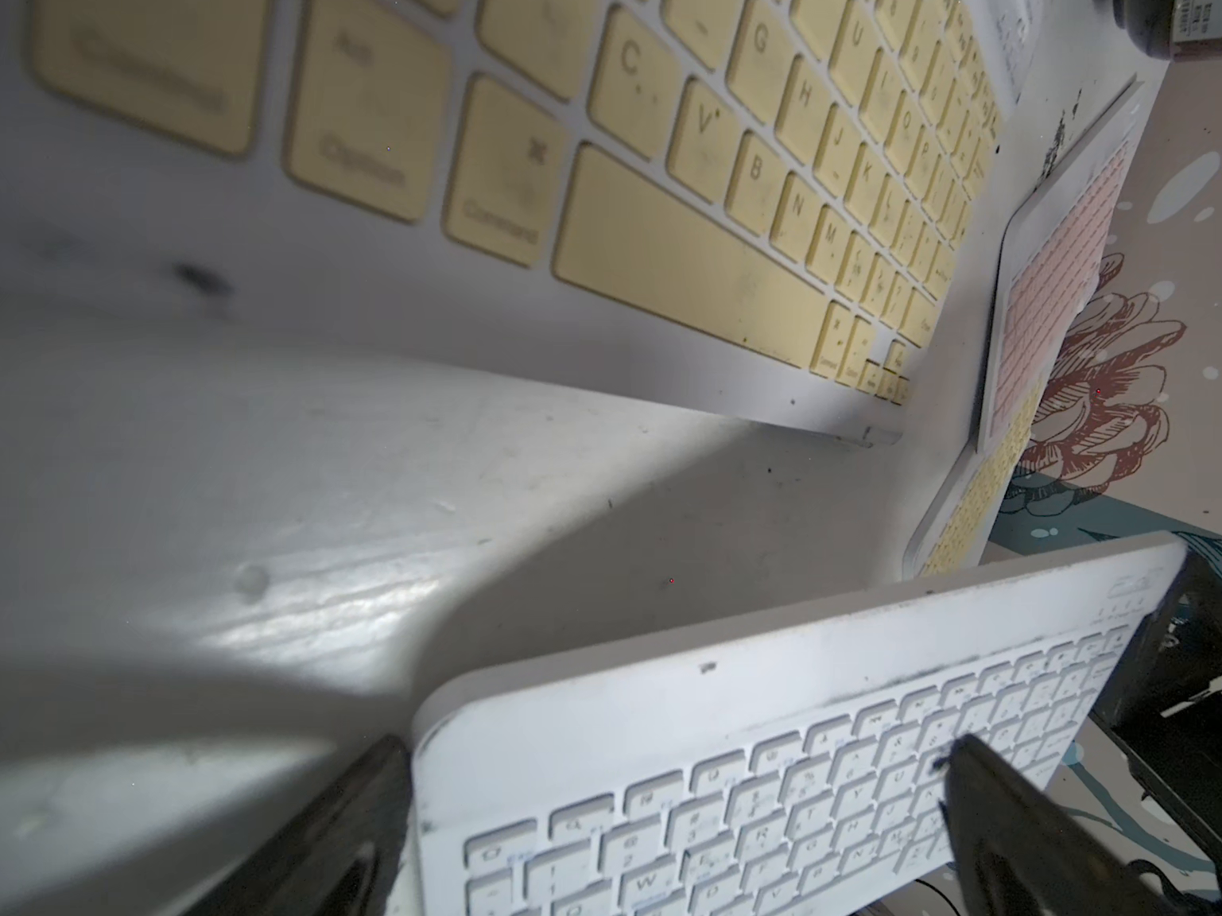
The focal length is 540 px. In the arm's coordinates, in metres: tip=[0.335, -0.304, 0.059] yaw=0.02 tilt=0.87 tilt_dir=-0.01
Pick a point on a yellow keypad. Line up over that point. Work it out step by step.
Yellow keypad: pixel (375, 73)
Spot straight below the gripper: (627, 716)
Gap right in the picture ≈ -0.016 m
Gap up in the picture ≈ 0.096 m
Picture right, in the arm's axes = (cos(yaw), sin(yaw)) = (cos(0.02), sin(0.02)) = (1.000, 0.020)
Picture up, in the arm's axes = (-sin(yaw), cos(yaw)) = (-0.020, 1.000)
Move = gap right * picture right + gap up * picture up = -0.016 * (1.000, 0.020) + 0.096 * (-0.020, 1.000) = (-0.018, 0.096) m
Goal = tip + move = (0.335, -0.304) + (-0.018, 0.096) = (0.317, -0.208) m
Length of the move = sqrt((-0.018)^2 + 0.096^2) = 0.098 m
Lined up before moving (within 0.02 m)? 0.098 >= 0.02, so no
